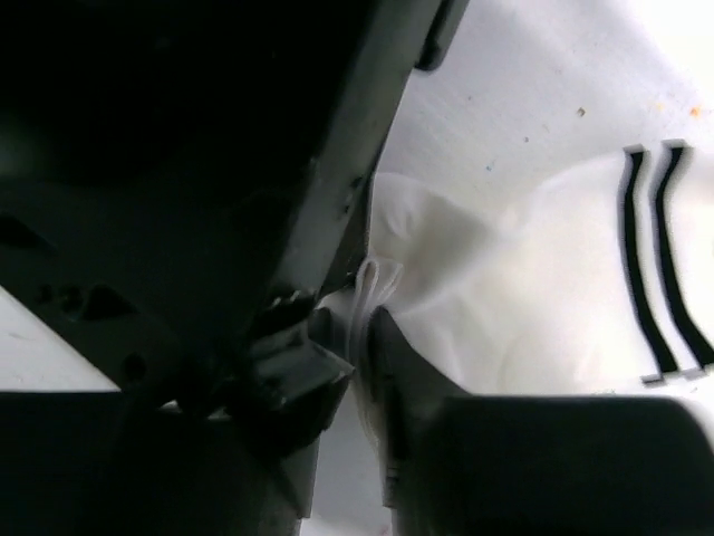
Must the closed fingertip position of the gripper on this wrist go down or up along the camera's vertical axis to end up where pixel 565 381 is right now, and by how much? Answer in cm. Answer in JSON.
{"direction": "down", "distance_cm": 2.2}

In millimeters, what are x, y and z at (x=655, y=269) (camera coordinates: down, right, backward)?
(1, 103, -154)

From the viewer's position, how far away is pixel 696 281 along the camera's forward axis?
155 mm

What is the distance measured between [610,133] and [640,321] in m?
0.07

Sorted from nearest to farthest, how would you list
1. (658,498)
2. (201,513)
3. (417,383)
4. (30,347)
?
(658,498) → (201,513) → (417,383) → (30,347)

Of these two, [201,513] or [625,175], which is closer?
[201,513]

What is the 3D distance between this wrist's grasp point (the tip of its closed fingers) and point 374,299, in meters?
0.01

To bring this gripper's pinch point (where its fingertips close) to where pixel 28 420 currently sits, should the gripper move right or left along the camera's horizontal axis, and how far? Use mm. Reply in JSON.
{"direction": "left", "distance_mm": 20}

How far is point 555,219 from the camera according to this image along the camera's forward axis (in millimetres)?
152

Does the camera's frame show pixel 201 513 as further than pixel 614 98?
No

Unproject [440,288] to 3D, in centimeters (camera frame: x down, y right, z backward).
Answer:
(0.8, 2.5, -14.9)

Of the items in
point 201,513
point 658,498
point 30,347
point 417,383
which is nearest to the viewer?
point 658,498

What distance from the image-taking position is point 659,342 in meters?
0.15

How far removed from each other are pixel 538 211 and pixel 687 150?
0.193 ft

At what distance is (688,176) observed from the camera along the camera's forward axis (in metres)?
0.15

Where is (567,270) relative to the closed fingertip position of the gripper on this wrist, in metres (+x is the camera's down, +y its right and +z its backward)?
(-0.017, 0.076, -0.004)

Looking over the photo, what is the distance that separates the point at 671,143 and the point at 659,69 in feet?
0.09

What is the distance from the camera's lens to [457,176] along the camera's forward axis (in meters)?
0.15

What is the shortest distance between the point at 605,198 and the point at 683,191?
2.9 centimetres

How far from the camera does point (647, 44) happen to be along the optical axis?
0.15 m

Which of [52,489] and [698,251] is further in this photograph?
[698,251]

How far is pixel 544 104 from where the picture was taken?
15.0 centimetres

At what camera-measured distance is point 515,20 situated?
0.487 feet

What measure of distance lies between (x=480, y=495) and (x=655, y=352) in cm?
15.4

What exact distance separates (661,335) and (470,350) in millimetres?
70

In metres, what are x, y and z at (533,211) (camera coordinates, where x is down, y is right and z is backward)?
(-0.019, 0.058, -0.151)

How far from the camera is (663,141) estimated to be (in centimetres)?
15.3
